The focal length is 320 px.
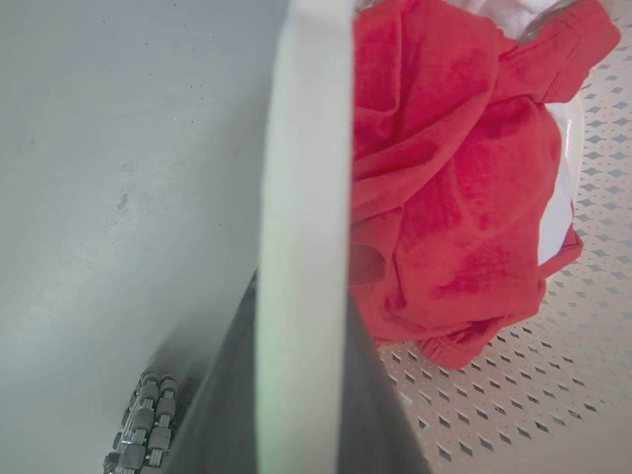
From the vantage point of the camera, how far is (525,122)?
0.589 ft

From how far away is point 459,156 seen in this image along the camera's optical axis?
0.583ft

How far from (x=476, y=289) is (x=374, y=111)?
0.381ft

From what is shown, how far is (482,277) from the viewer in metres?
0.19

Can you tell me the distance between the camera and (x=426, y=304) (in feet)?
0.62

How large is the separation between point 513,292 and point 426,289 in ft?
0.17

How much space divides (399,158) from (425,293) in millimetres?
77

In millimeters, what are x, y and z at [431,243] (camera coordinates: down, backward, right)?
(3, -176, 62)

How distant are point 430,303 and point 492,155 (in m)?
0.09

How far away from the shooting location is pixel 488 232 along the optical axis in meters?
0.18

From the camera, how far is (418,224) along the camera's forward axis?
0.18 m

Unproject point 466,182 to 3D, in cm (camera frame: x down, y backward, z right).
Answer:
(-2.9, -17.3, 8.0)

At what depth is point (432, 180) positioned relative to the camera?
0.571ft

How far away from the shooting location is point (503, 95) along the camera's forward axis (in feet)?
0.62

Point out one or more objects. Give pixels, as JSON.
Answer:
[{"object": "white handle", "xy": [307, 164]}]
